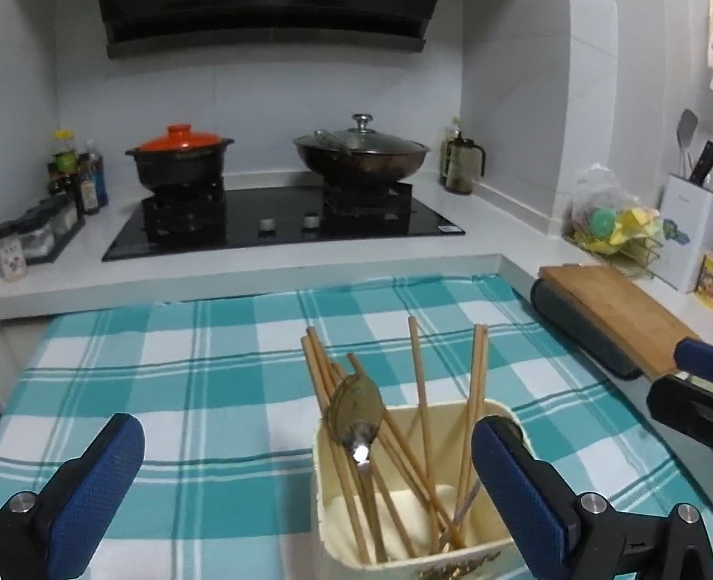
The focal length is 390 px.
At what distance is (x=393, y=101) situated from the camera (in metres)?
1.11

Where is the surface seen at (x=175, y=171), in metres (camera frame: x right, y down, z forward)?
(-0.365, -0.248, 0.723)

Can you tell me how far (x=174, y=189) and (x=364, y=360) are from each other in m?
0.57

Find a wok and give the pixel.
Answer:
[359,154]

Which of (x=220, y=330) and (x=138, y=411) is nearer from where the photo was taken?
(x=138, y=411)

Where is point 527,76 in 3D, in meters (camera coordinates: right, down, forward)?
(0.460, -0.549, 0.848)

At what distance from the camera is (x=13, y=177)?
584 mm

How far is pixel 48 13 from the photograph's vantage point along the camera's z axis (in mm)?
609

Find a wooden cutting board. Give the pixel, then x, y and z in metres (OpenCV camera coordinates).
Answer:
(627, 316), at (0.440, 0.037, 0.523)

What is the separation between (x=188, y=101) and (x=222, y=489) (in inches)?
39.38

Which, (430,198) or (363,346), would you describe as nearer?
(363,346)

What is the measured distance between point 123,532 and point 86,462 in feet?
0.98

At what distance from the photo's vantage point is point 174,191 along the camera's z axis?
30.40 inches

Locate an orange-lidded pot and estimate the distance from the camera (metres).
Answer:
(180, 157), 0.706 metres

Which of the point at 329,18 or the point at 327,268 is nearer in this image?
the point at 327,268

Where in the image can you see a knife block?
(691, 227)

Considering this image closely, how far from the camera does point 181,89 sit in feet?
2.99

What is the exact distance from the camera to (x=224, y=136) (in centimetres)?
101.8

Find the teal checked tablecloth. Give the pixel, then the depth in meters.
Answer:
(212, 381), 0.459 meters

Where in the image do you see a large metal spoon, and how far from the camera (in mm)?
(356,413), 241 mm

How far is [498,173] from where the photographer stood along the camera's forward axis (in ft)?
3.44

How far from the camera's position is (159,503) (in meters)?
0.30

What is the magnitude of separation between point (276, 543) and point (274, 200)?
0.81 metres
